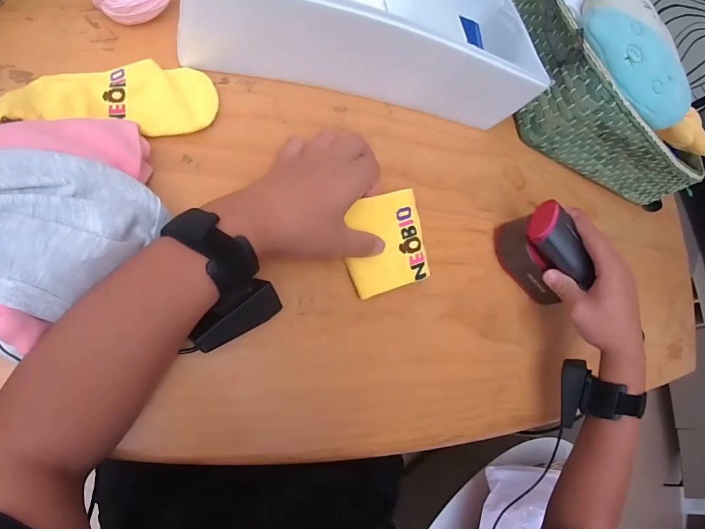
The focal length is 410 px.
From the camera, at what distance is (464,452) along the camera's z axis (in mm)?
879

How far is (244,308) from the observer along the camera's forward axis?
0.28 m

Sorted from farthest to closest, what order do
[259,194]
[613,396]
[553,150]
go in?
1. [553,150]
2. [613,396]
3. [259,194]

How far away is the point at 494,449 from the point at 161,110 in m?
0.97

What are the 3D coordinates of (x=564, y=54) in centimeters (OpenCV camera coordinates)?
(28.1, -26.2, 42.4)

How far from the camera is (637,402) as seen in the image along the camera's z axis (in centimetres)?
31.5

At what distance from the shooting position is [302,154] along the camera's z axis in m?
0.34

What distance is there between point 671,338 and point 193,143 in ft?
2.93

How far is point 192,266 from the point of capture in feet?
0.76

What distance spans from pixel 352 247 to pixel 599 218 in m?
0.49

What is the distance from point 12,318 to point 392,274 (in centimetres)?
29.8

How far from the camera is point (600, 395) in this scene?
1.126 feet

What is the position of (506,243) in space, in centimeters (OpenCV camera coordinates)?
(17.9, -2.4, 45.2)

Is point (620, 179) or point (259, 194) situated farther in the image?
point (620, 179)

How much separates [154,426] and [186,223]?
0.15 m

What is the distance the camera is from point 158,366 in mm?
230

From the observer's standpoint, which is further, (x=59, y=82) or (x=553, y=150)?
(x=553, y=150)

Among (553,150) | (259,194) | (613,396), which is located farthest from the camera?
(553,150)

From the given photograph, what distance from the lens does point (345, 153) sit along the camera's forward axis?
0.34 metres

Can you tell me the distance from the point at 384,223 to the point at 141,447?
272 mm

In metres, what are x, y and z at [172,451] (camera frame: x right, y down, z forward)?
(-0.132, 0.142, 0.264)

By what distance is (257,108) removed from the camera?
35.8cm
